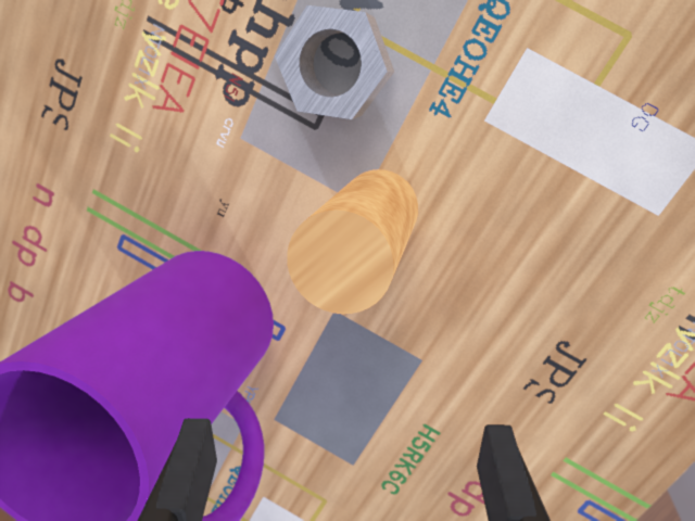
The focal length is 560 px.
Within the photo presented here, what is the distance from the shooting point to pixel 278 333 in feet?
0.912

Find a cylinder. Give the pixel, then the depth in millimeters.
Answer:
(353, 243), 172 millimeters

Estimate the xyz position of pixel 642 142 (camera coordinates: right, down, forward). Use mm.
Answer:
(114, -46, 216)

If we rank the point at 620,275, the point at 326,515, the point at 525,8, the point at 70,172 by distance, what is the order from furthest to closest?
the point at 326,515 > the point at 70,172 > the point at 620,275 > the point at 525,8

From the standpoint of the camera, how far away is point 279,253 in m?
0.264

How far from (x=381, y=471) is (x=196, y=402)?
0.425ft

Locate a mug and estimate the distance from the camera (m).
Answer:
[143,381], 0.180 m

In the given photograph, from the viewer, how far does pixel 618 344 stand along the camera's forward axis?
24.3cm

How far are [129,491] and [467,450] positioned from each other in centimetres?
15.6

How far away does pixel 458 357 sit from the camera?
261mm

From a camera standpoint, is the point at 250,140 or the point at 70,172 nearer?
the point at 250,140

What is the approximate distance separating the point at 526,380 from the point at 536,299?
4.0 centimetres

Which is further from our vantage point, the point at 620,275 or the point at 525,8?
the point at 620,275

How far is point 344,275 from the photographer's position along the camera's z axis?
0.176 meters

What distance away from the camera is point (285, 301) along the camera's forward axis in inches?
10.68

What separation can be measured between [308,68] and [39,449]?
18.0 cm

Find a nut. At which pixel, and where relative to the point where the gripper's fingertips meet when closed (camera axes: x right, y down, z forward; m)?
[304,52], offset (-0.017, -0.125, 0.083)

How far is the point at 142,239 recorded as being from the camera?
0.278 m

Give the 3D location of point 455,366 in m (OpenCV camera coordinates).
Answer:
(0.051, 0.050, 0.263)

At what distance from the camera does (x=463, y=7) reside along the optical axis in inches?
8.46
